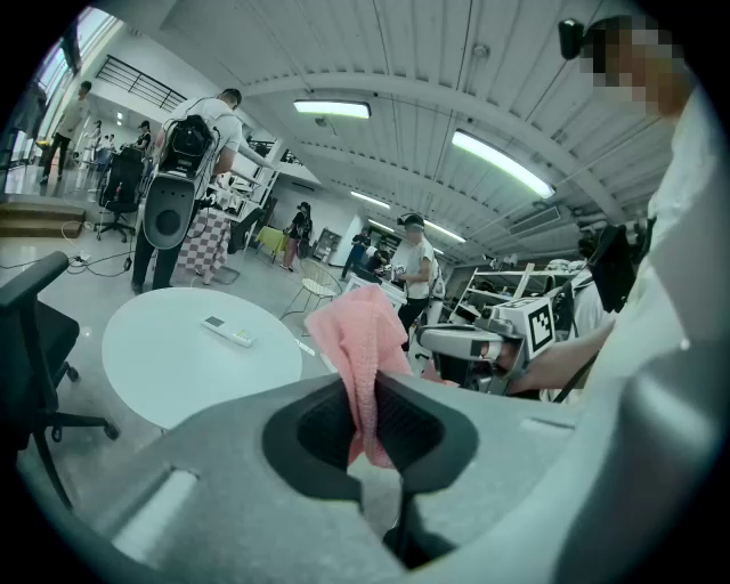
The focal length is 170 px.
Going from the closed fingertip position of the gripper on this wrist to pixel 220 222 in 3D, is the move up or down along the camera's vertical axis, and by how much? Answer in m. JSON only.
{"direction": "up", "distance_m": 0.681}

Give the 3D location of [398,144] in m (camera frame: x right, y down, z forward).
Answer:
(0.559, -2.354, 2.362)

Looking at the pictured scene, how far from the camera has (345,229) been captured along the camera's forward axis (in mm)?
4405

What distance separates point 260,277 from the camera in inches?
97.61

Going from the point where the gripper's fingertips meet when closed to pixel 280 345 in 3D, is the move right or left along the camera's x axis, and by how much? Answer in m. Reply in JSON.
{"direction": "left", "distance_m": 0.254}

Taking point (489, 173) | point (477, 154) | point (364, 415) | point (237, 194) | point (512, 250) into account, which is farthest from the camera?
point (512, 250)

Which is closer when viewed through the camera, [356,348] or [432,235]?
[356,348]

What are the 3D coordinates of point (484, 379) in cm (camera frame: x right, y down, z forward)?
(16.6, 13.1, 19.5)

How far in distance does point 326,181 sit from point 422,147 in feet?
9.56

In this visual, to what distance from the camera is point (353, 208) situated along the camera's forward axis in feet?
14.30

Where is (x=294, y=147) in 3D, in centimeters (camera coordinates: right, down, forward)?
(-173.2, -341.9, 341.1)

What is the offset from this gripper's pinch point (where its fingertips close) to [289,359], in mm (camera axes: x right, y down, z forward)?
(-210, 145, 307)

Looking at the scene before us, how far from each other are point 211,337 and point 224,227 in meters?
1.69

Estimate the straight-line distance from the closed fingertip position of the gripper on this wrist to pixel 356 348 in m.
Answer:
0.03

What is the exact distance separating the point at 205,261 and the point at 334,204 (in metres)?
3.65

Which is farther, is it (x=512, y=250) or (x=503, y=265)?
(x=512, y=250)

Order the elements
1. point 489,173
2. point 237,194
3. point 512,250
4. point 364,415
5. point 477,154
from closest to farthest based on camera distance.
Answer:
point 364,415 → point 477,154 → point 489,173 → point 237,194 → point 512,250

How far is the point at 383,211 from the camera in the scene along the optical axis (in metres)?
4.34

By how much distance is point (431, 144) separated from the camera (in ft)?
6.67

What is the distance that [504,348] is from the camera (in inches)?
7.00

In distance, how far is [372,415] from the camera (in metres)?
0.09

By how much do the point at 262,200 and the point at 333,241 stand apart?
197.2 centimetres

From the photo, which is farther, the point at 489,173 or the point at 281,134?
the point at 281,134

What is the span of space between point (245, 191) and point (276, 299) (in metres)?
2.37

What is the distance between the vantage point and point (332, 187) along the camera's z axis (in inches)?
169.36

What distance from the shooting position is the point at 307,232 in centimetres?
360.8

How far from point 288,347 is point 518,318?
1.735ft
